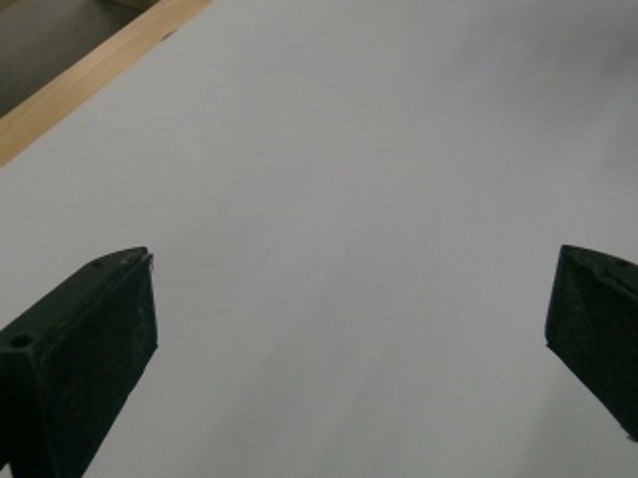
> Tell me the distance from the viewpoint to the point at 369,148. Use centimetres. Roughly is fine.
29 centimetres, roughly.
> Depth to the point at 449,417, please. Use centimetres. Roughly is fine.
Close to 20 centimetres.
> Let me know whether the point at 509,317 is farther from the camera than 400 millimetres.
no
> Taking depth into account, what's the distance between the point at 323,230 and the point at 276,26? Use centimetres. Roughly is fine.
Looks like 22 centimetres.
